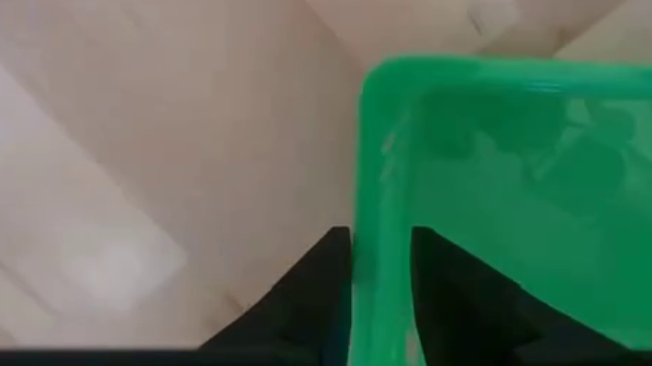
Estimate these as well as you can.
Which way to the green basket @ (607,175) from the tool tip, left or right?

right

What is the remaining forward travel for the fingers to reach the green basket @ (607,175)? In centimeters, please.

2.3

